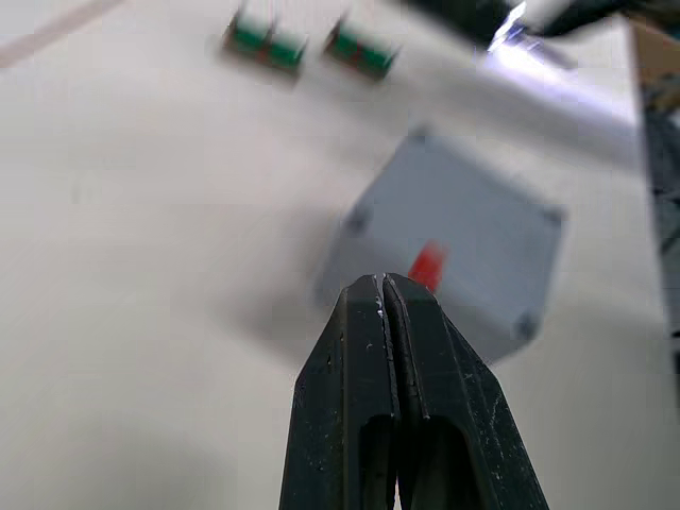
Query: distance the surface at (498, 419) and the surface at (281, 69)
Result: 26.3 centimeters.
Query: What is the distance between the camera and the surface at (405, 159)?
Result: 16.2 centimeters.
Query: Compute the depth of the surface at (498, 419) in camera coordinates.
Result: 6.0 centimeters.
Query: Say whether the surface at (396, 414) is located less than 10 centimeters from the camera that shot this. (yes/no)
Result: Yes.
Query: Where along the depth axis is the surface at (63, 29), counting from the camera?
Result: 24.4 centimeters.
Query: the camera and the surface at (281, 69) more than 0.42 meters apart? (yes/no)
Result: No.
